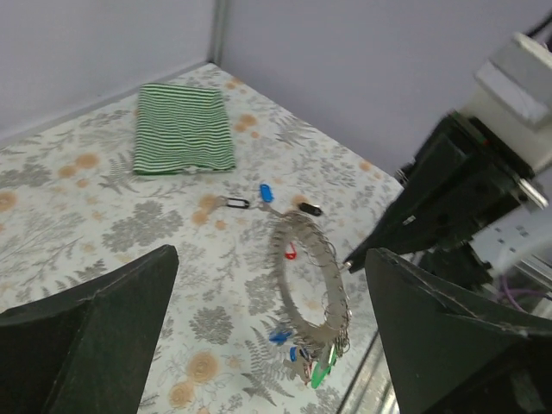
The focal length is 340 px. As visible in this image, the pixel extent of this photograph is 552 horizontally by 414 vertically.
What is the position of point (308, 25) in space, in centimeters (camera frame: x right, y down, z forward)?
(7.0, -43.1, 77.1)

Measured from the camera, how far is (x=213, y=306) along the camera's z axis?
503mm

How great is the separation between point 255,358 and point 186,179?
350mm

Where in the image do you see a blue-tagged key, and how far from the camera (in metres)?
[266,191], 0.670 metres

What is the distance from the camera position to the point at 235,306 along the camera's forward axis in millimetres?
512

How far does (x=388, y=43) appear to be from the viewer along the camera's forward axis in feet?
2.288

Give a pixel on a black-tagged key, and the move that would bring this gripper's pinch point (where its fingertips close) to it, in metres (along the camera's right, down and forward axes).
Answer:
(310, 209), offset (0.069, -0.023, 0.523)

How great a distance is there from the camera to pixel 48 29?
56.8cm

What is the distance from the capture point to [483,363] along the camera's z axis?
0.214 feet

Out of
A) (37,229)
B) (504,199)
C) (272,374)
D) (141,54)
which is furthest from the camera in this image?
(141,54)

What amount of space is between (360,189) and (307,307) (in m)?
0.325

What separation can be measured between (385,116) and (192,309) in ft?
1.986

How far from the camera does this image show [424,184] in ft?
0.732

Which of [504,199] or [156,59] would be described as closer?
[504,199]

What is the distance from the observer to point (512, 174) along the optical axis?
193 millimetres

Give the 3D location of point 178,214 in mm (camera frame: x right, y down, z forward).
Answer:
(-175, 5, 591)

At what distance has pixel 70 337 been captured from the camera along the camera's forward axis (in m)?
0.071

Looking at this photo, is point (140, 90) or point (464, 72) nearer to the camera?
point (464, 72)

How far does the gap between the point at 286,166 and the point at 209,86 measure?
31.7cm
